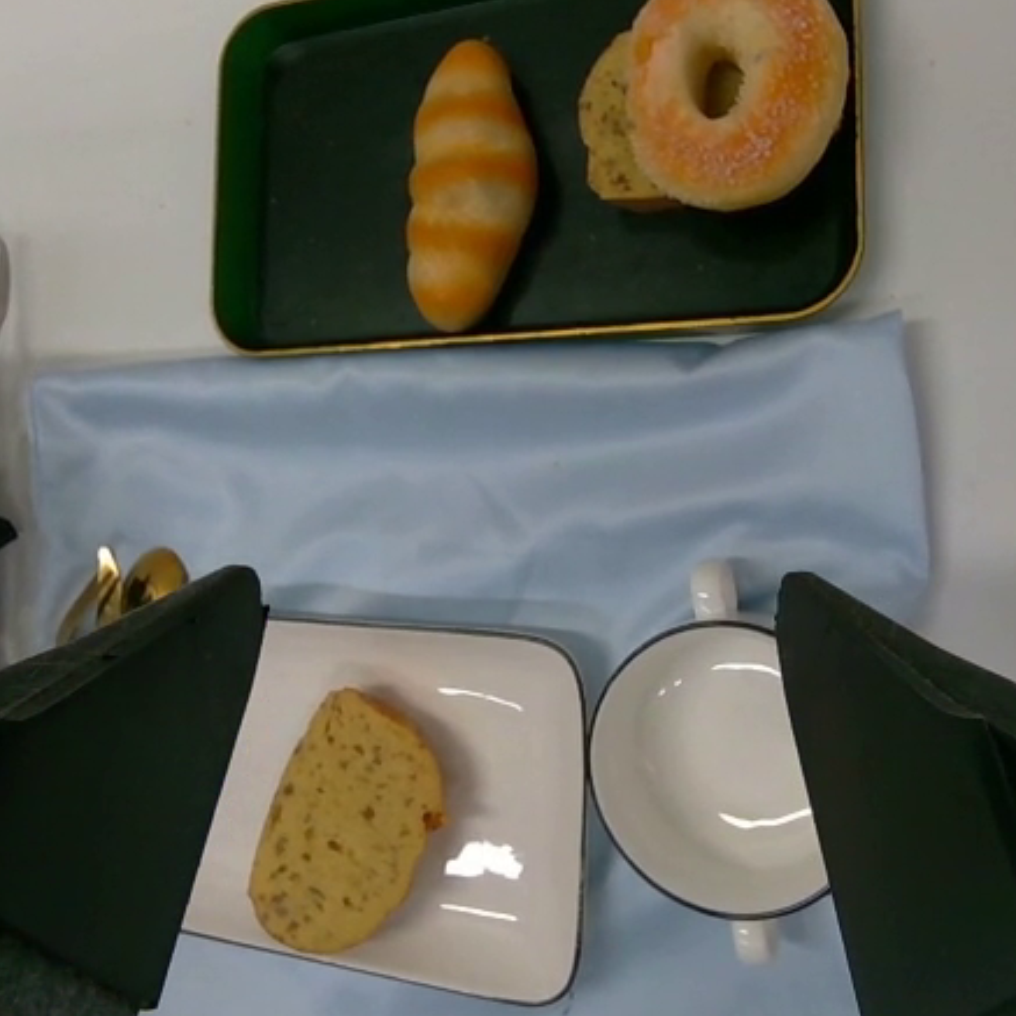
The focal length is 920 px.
[request] On the screen, which way vertically is the orange croissant located at (x=475, y=152) from the cup located at (x=698, y=780)? Up or down?
[reply] up
[request] Considering only the image's vertical axis, to reach the cup located at (x=698, y=780), which way does the doughnut located at (x=745, y=12) need to move?
[reply] down
[request] Does the orange croissant located at (x=475, y=152) appear to the left or to the right of the cup located at (x=698, y=780) in the frame?
[reply] left
[request] If the robot picked up the orange croissant located at (x=475, y=152), which horizontal direction would it need to carry it to reach the doughnut located at (x=745, y=12)?
[reply] right
